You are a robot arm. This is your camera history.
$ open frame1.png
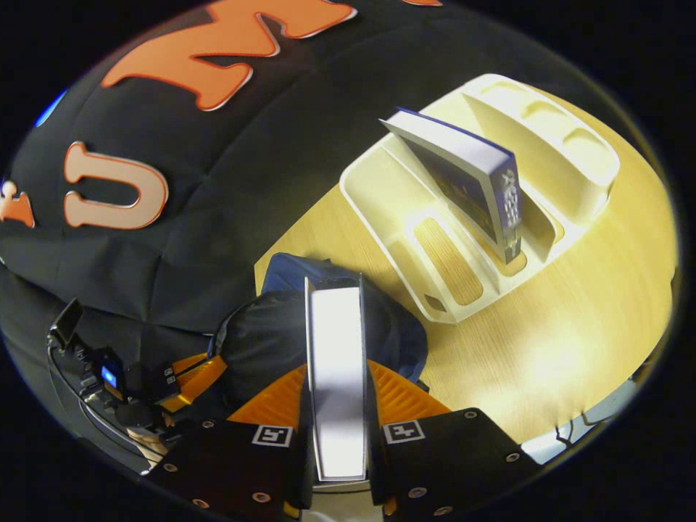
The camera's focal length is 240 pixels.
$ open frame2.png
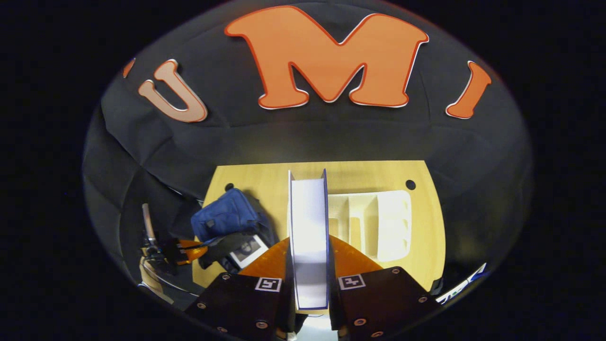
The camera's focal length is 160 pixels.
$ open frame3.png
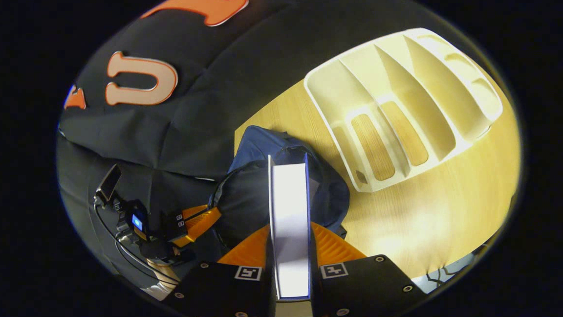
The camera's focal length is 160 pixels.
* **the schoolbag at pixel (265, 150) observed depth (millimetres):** 425
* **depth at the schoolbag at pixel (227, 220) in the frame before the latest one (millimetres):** 482
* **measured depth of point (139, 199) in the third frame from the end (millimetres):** 345
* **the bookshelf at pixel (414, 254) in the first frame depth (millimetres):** 393
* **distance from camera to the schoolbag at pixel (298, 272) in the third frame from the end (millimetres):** 437
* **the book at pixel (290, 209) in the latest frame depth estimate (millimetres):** 116
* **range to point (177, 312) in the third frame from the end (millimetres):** 602
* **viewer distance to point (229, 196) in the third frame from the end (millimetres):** 482
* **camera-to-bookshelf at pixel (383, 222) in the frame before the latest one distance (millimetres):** 345
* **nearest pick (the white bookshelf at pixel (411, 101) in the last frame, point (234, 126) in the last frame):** white bookshelf at pixel (411, 101) in the last frame
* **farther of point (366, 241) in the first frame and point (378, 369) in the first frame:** point (366, 241) in the first frame
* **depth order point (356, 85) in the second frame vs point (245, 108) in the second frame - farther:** point (245, 108) in the second frame
